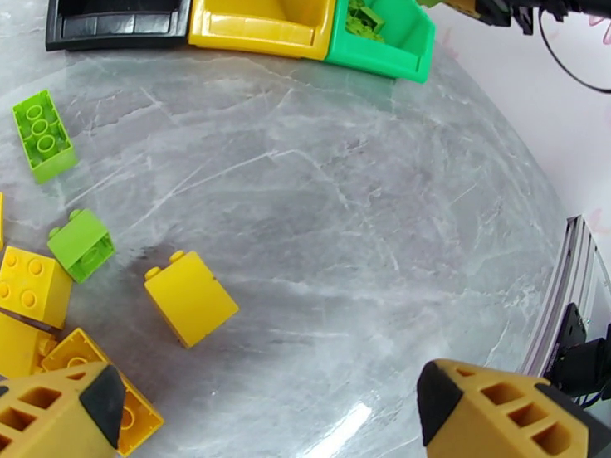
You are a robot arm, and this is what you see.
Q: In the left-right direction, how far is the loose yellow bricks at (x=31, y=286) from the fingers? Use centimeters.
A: left: 11.9 centimeters
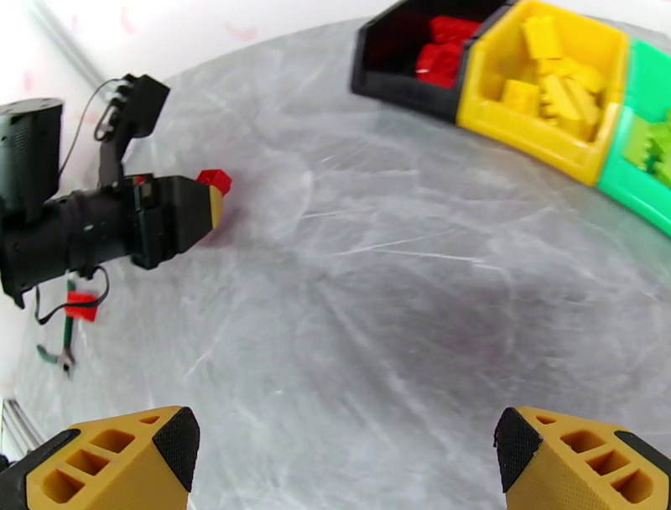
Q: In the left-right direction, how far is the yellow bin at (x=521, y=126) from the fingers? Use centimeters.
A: right: 12.8 centimeters
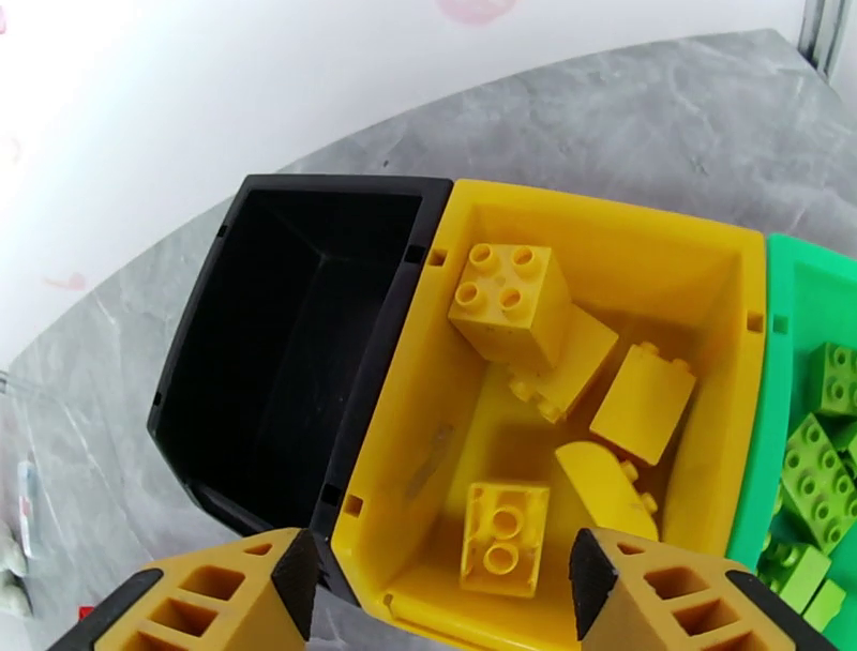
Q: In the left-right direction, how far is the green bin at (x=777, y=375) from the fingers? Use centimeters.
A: right: 10.1 centimeters
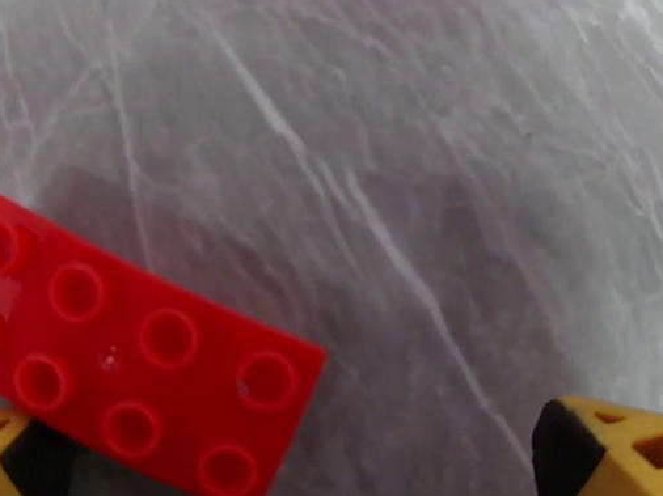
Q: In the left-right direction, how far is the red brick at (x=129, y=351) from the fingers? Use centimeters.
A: left: 2.8 centimeters
